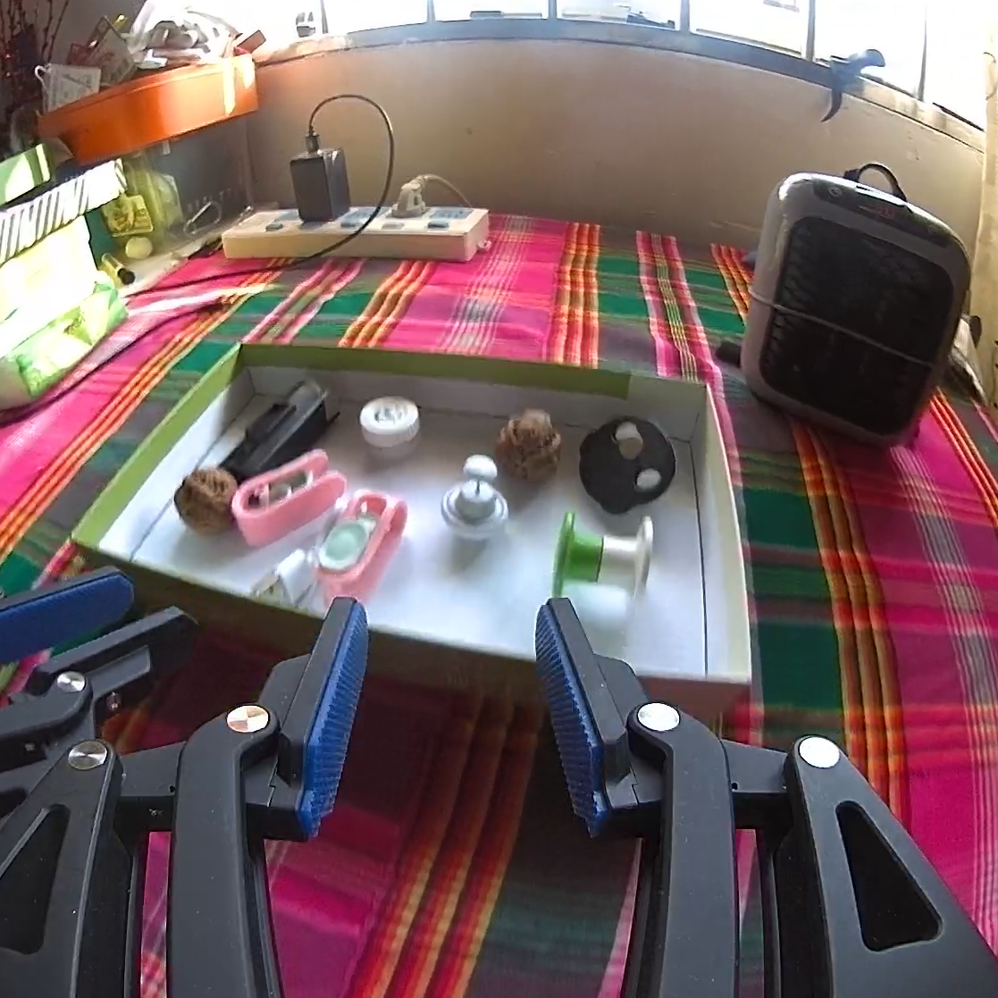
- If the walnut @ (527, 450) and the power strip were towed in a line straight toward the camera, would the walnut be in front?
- Yes
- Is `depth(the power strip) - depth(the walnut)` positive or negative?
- Positive
